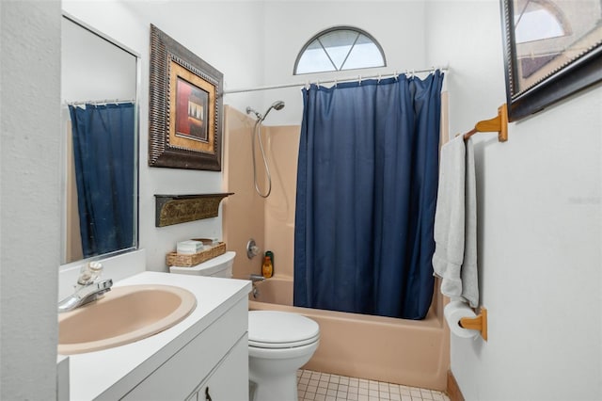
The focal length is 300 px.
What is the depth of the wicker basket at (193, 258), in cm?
144.1
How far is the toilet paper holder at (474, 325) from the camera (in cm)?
117.1
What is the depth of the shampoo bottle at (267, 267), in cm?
262.1
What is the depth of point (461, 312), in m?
1.205
